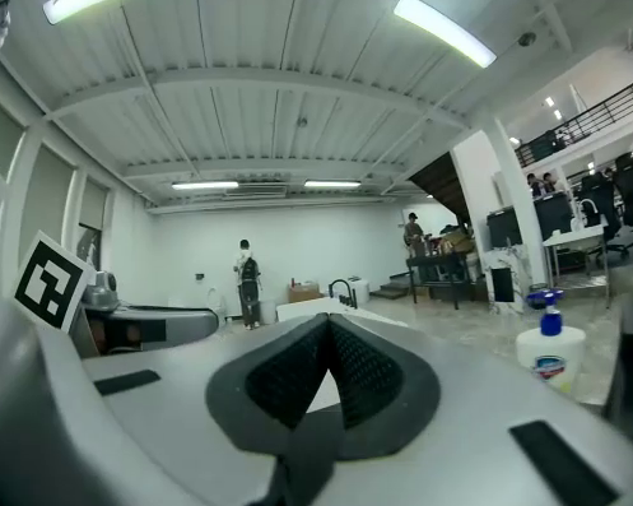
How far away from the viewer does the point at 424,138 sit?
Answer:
2.87 metres
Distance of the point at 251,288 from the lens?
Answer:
3.74 metres
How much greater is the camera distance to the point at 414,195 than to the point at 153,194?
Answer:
1.94 metres
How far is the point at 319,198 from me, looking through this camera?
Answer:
4.84 metres
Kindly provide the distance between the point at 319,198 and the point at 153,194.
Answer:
4.10 metres
